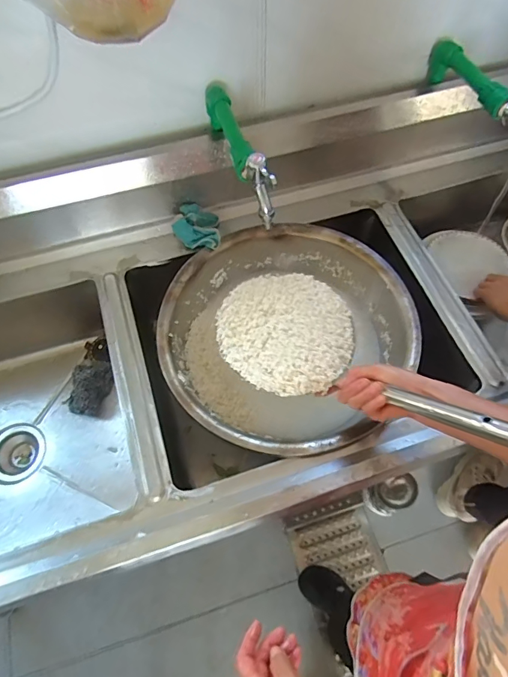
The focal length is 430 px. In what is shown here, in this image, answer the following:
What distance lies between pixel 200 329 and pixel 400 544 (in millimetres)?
905

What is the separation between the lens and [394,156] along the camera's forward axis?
860 mm

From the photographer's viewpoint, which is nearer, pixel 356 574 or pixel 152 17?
pixel 152 17

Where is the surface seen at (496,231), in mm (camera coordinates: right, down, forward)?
(585, -257, 1042)

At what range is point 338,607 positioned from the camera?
1.09 meters

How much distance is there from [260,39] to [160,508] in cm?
69.3

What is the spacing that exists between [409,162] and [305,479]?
2.169 feet

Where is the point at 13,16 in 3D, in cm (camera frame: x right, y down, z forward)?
(-29.9, -40.1, 53.8)

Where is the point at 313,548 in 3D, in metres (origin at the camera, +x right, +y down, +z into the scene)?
(0.168, 0.592, 1.217)

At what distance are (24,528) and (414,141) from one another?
99.5 centimetres

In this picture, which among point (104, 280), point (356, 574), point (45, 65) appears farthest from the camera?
point (356, 574)

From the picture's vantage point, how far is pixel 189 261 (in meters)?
0.76

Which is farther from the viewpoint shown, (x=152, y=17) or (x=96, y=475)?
(x=96, y=475)

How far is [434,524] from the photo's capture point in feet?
4.01

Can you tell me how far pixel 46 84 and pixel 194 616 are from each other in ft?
4.00

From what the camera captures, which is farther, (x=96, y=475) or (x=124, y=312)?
(x=96, y=475)

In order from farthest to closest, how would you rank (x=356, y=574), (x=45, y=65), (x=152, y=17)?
(x=356, y=574) > (x=45, y=65) > (x=152, y=17)

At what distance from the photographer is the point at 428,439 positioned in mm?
609

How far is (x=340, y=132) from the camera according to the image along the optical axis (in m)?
0.78

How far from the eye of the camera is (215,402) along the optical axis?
2.306 ft

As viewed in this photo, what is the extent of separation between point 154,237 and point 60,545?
0.51 metres

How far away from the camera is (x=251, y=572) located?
1204mm

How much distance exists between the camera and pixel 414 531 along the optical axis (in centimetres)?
123.1
